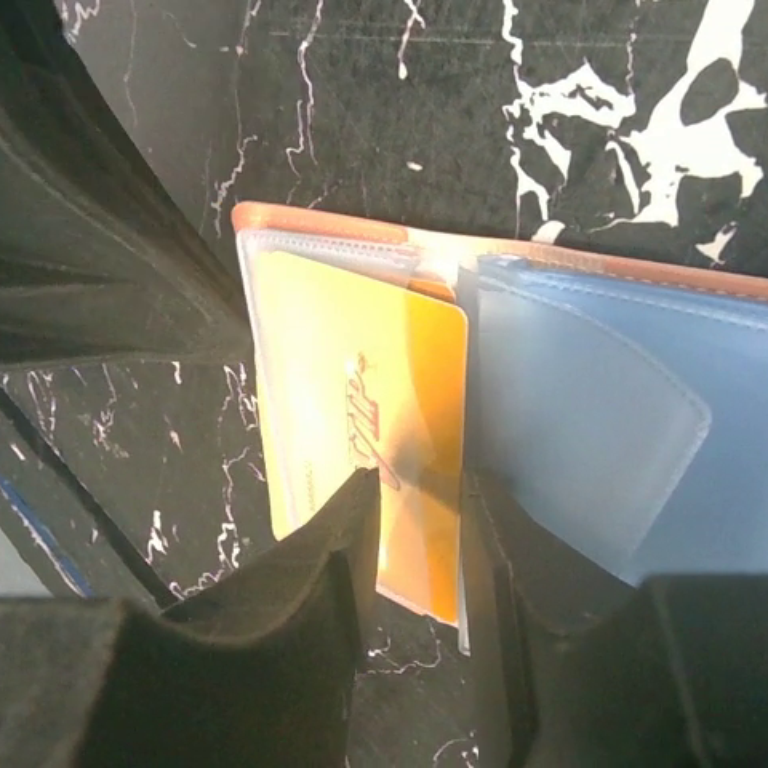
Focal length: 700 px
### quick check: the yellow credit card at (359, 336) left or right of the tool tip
From what I can see, left.

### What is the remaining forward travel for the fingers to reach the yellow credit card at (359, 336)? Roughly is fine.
That'd be 3 cm.

